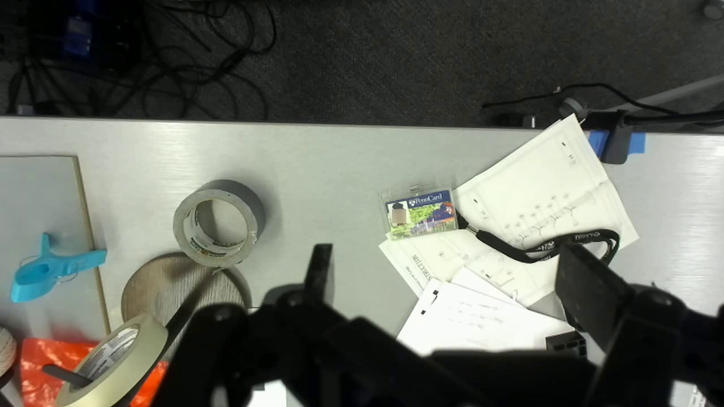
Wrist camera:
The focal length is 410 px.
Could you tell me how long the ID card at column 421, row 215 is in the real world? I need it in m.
0.088
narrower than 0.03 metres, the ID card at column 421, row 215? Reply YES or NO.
NO
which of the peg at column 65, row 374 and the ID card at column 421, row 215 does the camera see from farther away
ID card
